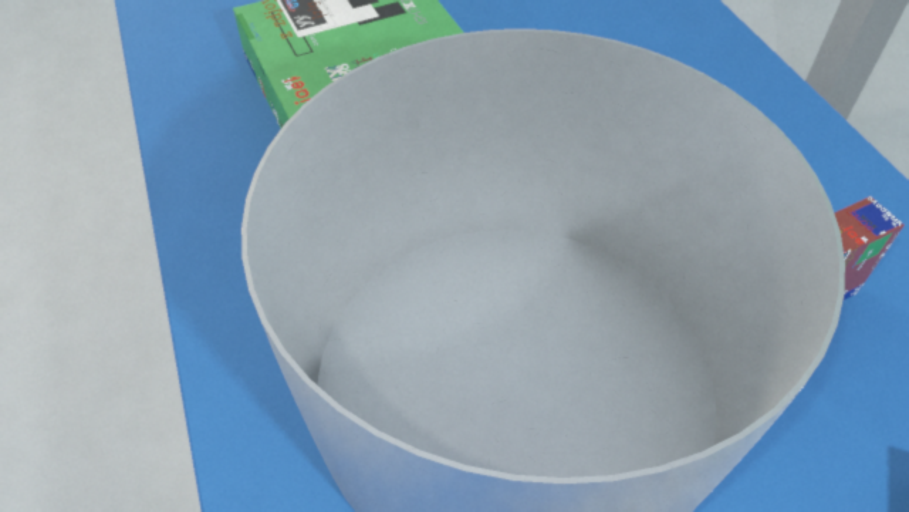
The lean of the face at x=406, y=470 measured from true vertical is 2°.
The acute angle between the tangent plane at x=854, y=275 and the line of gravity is 0°.
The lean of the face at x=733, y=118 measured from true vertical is 2°.
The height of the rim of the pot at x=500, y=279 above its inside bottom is 6.1 inches.
